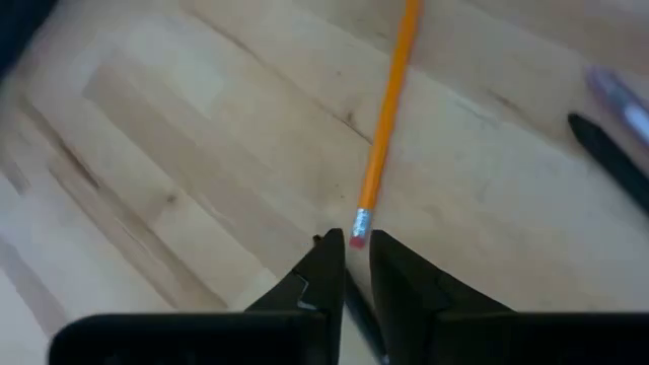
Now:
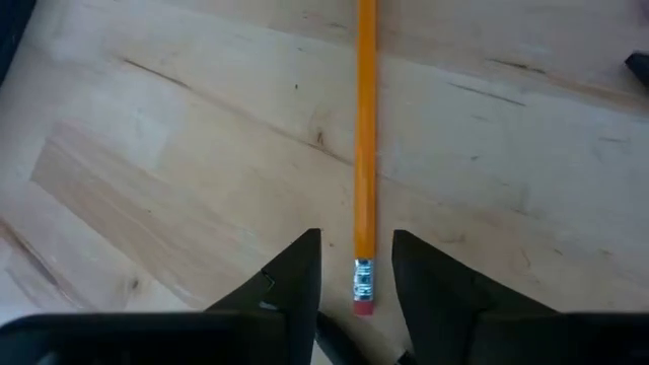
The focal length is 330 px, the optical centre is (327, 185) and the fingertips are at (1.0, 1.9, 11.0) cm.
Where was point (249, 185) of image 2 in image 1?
[287, 141]
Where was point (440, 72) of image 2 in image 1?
[448, 90]
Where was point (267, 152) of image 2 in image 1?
[306, 119]
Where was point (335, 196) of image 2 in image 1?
[352, 164]
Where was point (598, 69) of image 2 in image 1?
[552, 117]
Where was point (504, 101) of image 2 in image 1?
[486, 123]
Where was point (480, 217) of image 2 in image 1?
[453, 199]
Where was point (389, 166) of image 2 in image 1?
[398, 149]
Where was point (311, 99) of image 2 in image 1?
[349, 87]
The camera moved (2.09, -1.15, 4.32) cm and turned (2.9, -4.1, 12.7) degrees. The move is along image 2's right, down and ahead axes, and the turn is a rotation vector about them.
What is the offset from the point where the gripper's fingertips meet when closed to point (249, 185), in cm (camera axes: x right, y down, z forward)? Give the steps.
Same point in image 1: (287, 141)
Lens distortion: small
With the camera's turn undone = (287, 141) rotated by (-2.9, 4.1, -12.7) degrees = (304, 165)
Disparity in x = 304 - 249 = 55 px
Pixels from centre = 304 - 327 = -23 px
Depth = (focal length × move right - pixels from centre × move ahead) / disparity = (330 × 2.09 - (-23) × 4.32) / 55 = (689.7 - (-99.36)) / 55 = 789.06 / 55 = 14.3 cm
Right of the camera = (x - centre x) × depth / focal length = (249 - 327) × 14.3 / 330 = -3.4 cm
Down from the camera = (y - centre y) × depth / focal length = (185 - 185) × 14.3 / 330 = 0.0 cm
Offset = (right, down, depth) - fingertips = (-3.4, 0.0, 14.3) - (1.0, 1.9, 11.0) = (-4.4, -1.9, 3.3) cm
Would the fingertips close on that exact spot? no
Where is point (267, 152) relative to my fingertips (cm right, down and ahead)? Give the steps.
Same point in image 1: (306, 119)
Lens distortion: small
With the camera's turn undone = (306, 119) rotated by (-2.9, 4.1, -12.7) degrees = (318, 140)
Disparity in x = 318 - 267 = 51 px
Pixels from centre = 318 - 327 = -9 px
Depth = (focal length × move right - pixels from centre × move ahead) / disparity = (330 × 2.09 - (-9) × 4.32) / 51 = (689.7 - (-38.88)) / 51 = 728.58 / 51 = 14.3 cm
Right of the camera = (x - centre x) × depth / focal length = (267 - 327) × 14.3 / 330 = -2.6 cm
Down from the camera = (y - centre y) × depth / focal length = (152 - 185) × 14.3 / 330 = -1.4 cm
Offset = (right, down, depth) - fingertips = (-2.6, -1.4, 14.3) - (1.0, 1.9, 11.0) = (-3.6, -3.3, 3.3) cm
Would the fingertips close on that exact spot? no
